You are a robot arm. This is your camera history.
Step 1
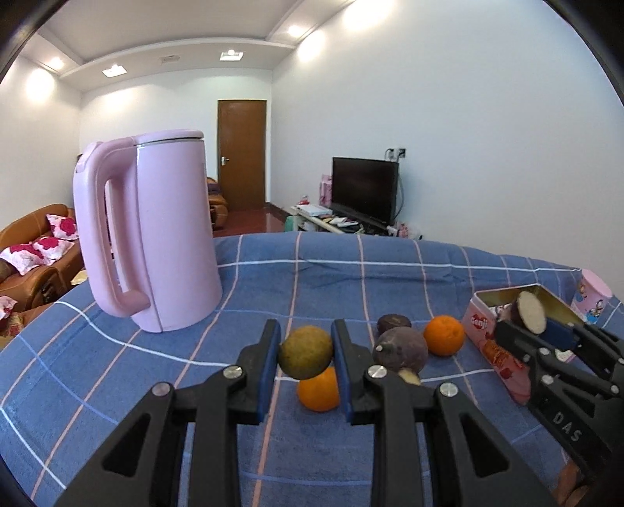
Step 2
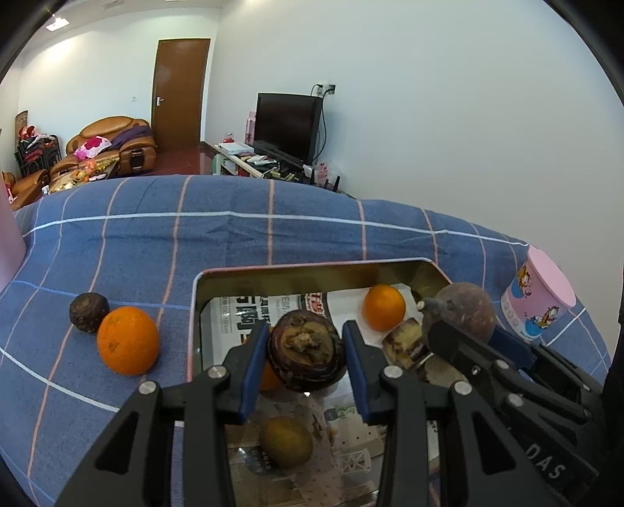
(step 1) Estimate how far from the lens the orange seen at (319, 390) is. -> approx. 15.6 centimetres
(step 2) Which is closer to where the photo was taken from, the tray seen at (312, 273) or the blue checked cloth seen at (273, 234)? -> the tray
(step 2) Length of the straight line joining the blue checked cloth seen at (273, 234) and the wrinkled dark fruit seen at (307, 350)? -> approx. 13.4 centimetres
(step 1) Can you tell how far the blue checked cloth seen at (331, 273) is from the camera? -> approx. 32.0 centimetres
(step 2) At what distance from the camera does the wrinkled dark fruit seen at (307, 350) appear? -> approx. 10.1 centimetres
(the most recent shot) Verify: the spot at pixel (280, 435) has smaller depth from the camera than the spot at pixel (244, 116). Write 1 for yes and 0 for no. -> 1
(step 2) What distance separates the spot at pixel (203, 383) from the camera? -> approx. 6.9 centimetres
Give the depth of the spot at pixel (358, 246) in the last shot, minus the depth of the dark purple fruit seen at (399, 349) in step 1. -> 5.2 centimetres
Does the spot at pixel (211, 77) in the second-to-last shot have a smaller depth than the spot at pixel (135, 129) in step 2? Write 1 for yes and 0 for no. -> 0
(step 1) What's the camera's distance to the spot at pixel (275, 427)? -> approx. 14.7 centimetres
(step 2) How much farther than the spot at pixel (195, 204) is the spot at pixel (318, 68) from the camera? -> approx. 100.3 centimetres
